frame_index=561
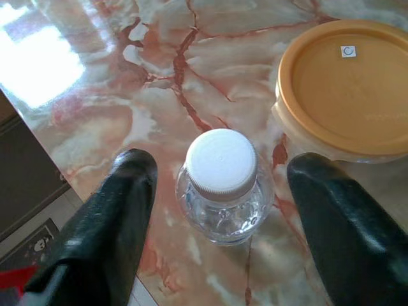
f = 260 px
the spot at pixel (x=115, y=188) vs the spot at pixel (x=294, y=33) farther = The spot at pixel (x=294, y=33)
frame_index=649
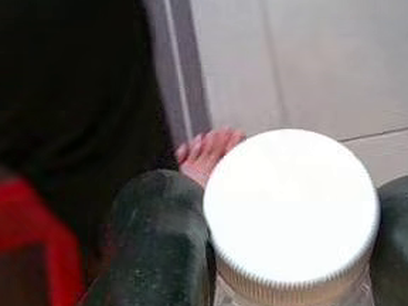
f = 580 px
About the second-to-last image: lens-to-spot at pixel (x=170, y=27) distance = 321 mm
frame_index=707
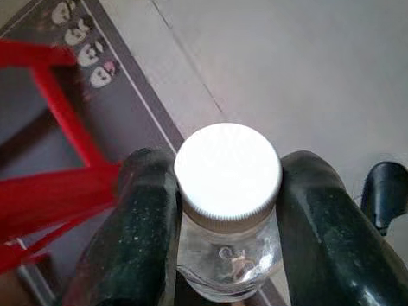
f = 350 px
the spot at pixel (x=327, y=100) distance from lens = 606 mm
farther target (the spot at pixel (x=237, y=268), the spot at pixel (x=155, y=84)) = The spot at pixel (x=155, y=84)
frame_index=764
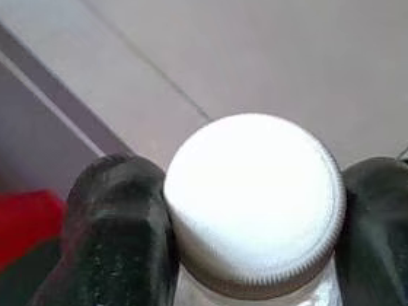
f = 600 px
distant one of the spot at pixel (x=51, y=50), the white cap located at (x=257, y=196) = The spot at pixel (x=51, y=50)
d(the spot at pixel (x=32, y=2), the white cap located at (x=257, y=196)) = 690 mm
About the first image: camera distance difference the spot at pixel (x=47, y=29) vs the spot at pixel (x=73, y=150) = 77 mm
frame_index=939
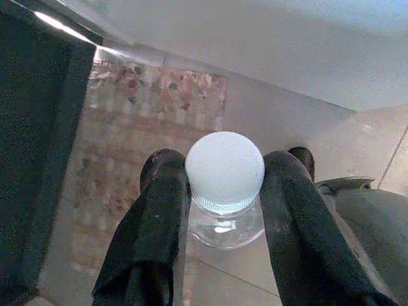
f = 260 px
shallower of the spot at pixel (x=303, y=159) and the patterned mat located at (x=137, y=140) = The spot at pixel (x=303, y=159)
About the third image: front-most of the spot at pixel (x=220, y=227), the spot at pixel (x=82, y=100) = The spot at pixel (x=220, y=227)
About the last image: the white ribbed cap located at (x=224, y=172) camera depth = 88 mm
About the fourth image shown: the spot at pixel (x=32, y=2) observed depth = 715 mm
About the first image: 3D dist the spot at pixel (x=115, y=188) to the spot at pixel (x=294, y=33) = 301 mm
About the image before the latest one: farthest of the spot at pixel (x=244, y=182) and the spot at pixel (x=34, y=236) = The spot at pixel (x=34, y=236)
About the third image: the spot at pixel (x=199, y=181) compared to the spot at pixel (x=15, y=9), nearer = The spot at pixel (x=199, y=181)
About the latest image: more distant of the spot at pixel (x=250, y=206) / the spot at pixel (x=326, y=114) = The spot at pixel (x=326, y=114)
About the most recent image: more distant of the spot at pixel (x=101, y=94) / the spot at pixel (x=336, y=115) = The spot at pixel (x=101, y=94)
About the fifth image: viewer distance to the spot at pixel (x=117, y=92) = 695 mm
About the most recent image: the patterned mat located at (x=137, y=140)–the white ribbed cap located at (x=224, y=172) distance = 640 mm
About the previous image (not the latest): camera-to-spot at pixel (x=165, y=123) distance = 682 mm
